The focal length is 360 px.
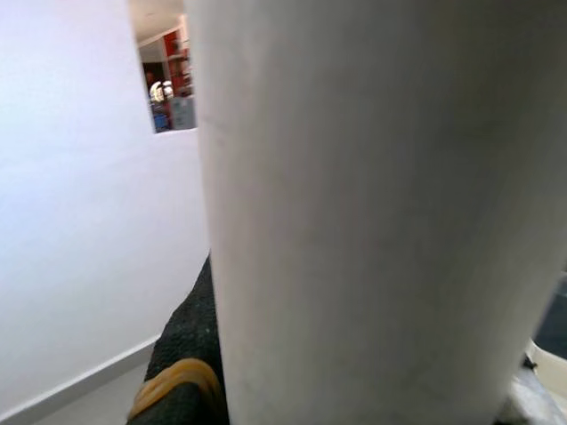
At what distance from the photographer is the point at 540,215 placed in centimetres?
5.2

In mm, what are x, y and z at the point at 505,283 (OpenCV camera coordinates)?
(34, 11, 55)

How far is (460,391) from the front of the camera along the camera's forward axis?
0.062 metres

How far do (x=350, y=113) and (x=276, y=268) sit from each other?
2.7cm

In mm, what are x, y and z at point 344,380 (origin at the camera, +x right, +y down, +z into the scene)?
(11, 29, 63)

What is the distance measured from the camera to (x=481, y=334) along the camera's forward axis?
0.058 m

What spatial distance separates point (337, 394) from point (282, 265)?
26mm

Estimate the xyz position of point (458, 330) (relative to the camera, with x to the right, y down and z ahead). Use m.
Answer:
(0.028, 0.019, 0.058)

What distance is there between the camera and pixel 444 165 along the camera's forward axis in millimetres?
49

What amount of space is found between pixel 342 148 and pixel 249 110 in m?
0.015

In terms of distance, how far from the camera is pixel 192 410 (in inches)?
2.39

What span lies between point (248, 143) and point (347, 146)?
1.5cm

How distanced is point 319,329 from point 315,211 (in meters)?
0.020

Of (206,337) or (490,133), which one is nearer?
(490,133)

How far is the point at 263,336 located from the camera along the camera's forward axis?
6.5 cm

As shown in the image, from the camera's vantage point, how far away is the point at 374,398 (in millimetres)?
64

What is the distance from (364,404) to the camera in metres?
0.065

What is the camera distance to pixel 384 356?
6.0cm
